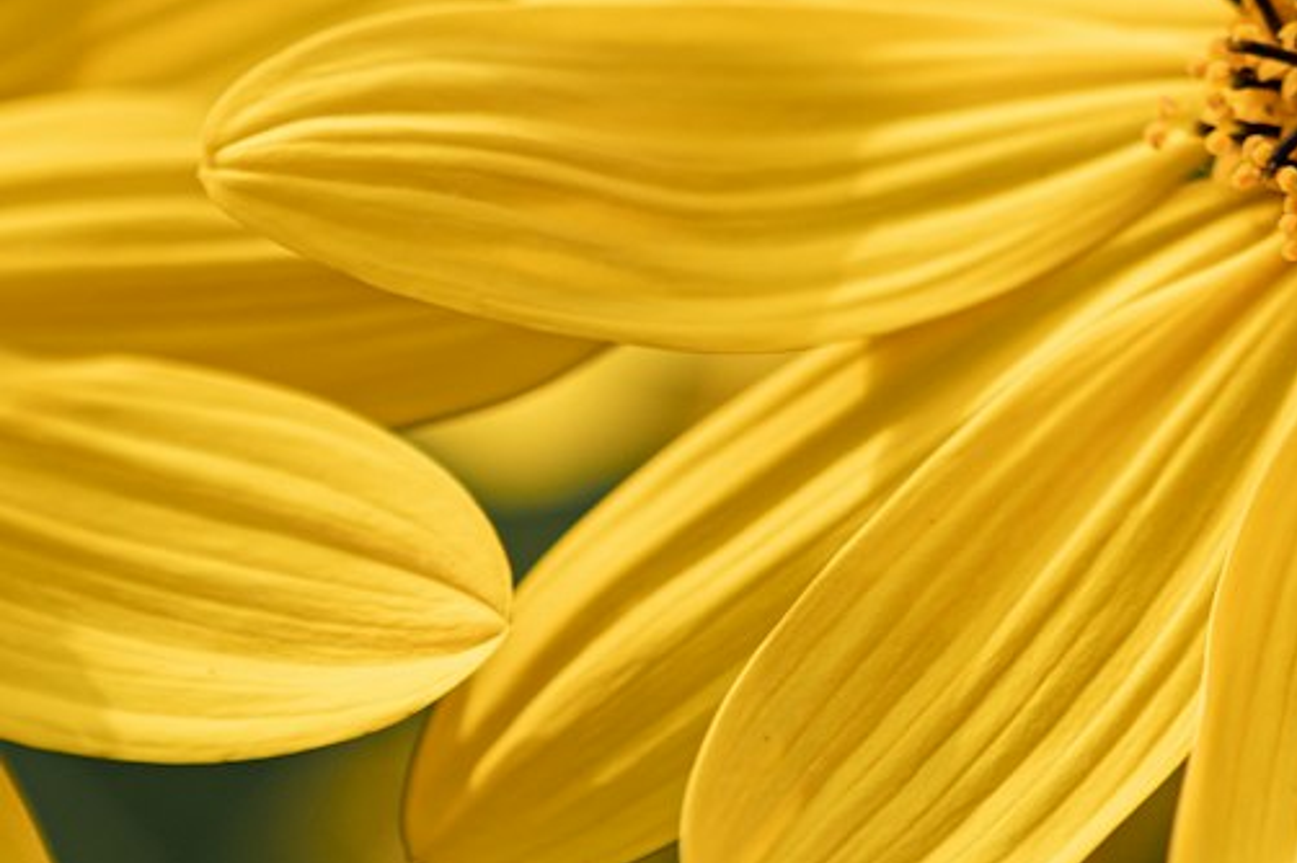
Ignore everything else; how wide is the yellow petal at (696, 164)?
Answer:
1.1 cm
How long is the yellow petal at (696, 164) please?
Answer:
2.9 cm
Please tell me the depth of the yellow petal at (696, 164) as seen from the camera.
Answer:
17.1 cm
